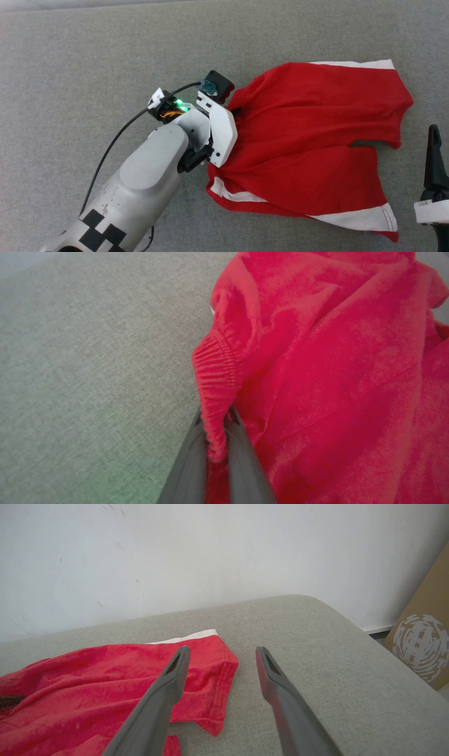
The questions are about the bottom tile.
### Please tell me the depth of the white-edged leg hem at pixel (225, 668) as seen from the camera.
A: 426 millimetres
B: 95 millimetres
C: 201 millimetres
C

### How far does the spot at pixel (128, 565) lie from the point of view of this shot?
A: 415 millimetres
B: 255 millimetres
A

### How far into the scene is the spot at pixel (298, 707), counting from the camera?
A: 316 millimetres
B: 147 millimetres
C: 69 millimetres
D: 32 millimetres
C

